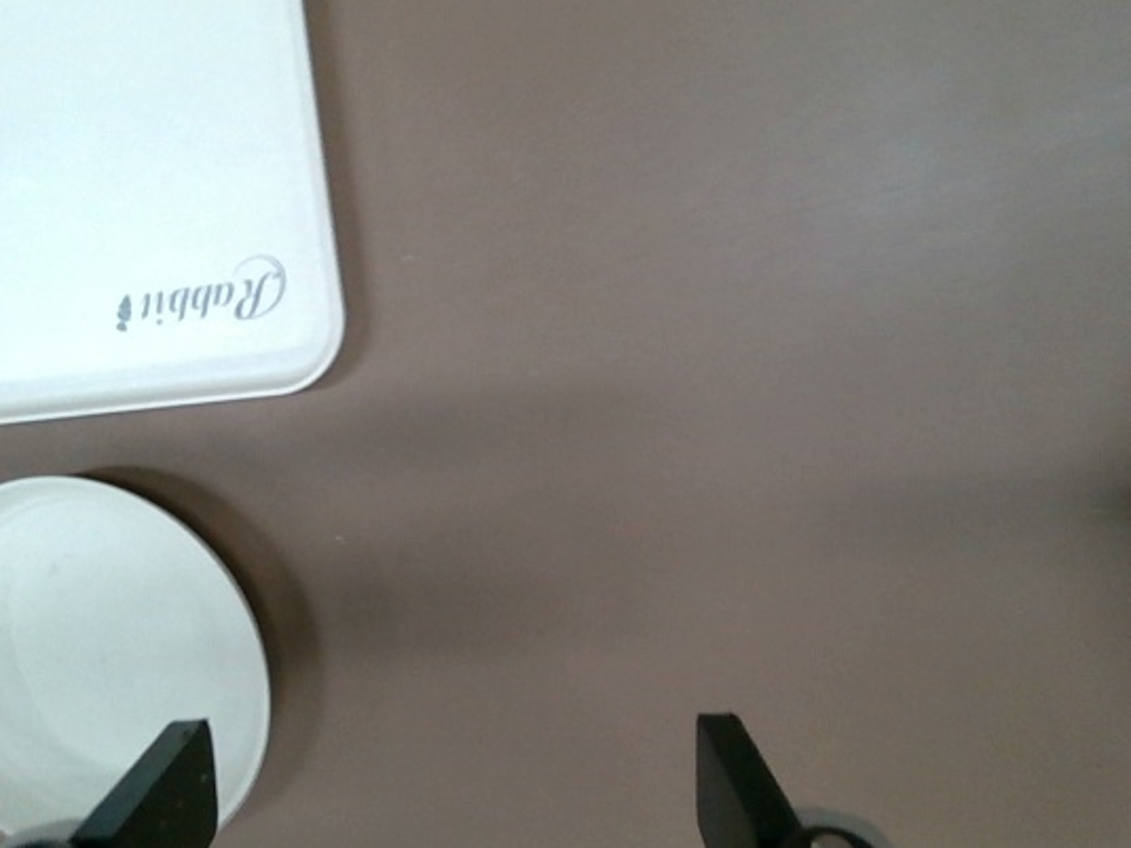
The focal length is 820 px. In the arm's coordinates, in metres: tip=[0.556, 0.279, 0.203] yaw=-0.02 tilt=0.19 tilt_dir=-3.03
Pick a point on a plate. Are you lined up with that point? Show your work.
Plate: pixel (70, 620)
Going straight down, the gripper lands at: (567, 500)
Offset right in the image ≈ -0.253 m
Offset up in the image ≈ -0.067 m
Image right, in the arm's axes = (cos(yaw), sin(yaw)) = (cos(-0.02), sin(-0.02)) = (1.000, -0.020)
Image up, in the arm's axes = (-sin(yaw), cos(yaw)) = (0.020, 1.000)
Move = offset right × image right + offset up × image up = -0.253 × (1.000, -0.020) + (-0.067) × (0.020, 1.000) = (-0.254, -0.062) m
New position = tip + move = (0.556, 0.279) + (-0.254, -0.062) = (0.302, 0.217) m
Distance to move = √((-0.254)² + (-0.062)²) = 0.261 m
Lined up (within 0.02 m)? 0.261 ≥ 0.02, so no
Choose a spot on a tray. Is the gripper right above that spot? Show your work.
Tray: pixel (79, 212)
Going straight down, the gripper lands at: (567, 500)
Offset right in the image ≈ -0.227 m
Offset up in the image ≈ 0.133 m
Image right, in the arm's axes = (cos(yaw), sin(yaw)) = (cos(-0.02), sin(-0.02)) = (1.000, -0.020)
Image up, in the arm's axes = (-sin(yaw), cos(yaw)) = (0.020, 1.000)
Move = offset right × image right + offset up × image up = -0.227 × (1.000, -0.020) + 0.133 × (0.020, 1.000) = (-0.224, 0.138) m
New position = tip + move = (0.556, 0.279) + (-0.224, 0.138) = (0.332, 0.417) m
Distance to move = √((-0.224)² + 0.138²) = 0.263 m
Lined up (within 0.02 m)? 0.263 ≥ 0.02, so no
